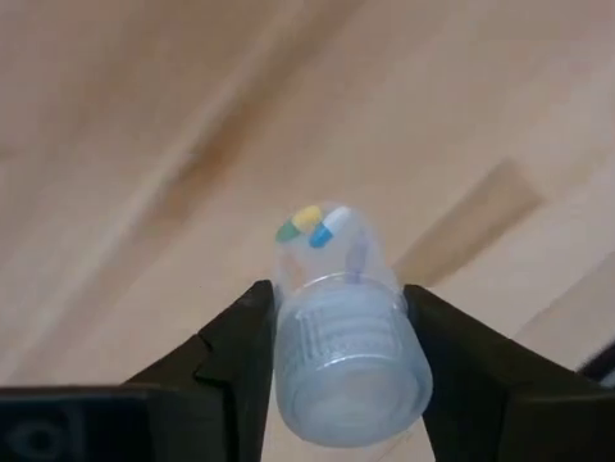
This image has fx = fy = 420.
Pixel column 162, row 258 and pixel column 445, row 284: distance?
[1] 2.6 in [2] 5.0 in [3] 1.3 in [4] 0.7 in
2
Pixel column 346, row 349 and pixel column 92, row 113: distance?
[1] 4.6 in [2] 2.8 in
1
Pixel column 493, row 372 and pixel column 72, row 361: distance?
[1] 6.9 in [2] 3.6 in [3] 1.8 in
1
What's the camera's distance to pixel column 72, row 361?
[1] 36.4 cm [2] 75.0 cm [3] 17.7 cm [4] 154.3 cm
3
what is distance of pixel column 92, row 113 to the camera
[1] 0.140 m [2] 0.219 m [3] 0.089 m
1
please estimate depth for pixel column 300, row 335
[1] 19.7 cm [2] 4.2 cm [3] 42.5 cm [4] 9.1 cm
4
